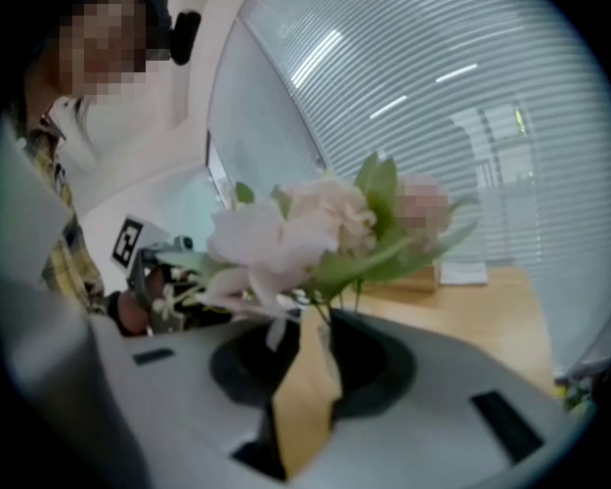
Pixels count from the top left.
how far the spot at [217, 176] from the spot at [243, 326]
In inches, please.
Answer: 107.2 inches
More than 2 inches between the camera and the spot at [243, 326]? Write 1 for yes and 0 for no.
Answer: 1
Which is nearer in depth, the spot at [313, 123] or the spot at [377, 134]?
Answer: the spot at [377, 134]
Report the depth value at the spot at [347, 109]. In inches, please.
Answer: 13.7 inches
